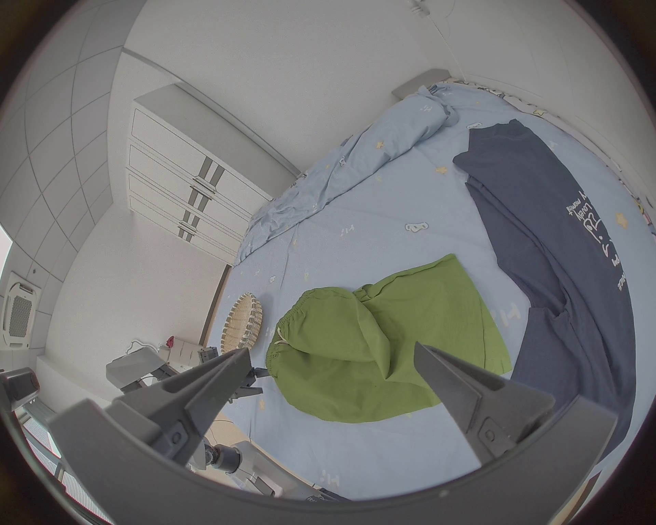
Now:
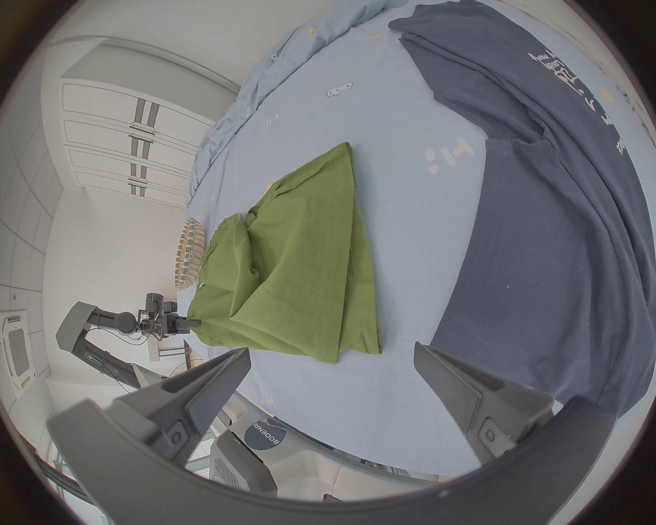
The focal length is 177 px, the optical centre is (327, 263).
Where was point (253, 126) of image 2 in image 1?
[323, 225]
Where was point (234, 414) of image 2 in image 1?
[280, 487]
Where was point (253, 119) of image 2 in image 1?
[321, 216]
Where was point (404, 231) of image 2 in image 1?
hidden
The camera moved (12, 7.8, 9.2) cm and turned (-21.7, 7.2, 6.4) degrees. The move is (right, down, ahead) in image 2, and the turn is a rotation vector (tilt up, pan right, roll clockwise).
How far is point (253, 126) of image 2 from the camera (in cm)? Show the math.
In image 1: (323, 225)
Lens distortion: too large to triangulate
Estimated depth ≈ 47.0 cm
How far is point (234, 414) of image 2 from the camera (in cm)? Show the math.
In image 1: (280, 487)
Lens distortion: too large to triangulate
Estimated depth ≈ 29.6 cm
